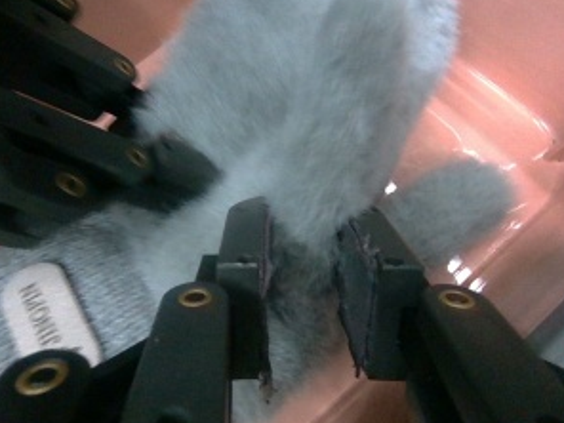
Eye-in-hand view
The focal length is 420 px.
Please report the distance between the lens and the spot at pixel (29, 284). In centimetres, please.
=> 10.4
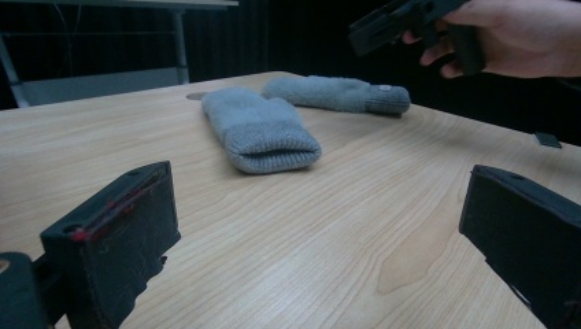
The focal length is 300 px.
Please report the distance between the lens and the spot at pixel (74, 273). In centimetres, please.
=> 5.5
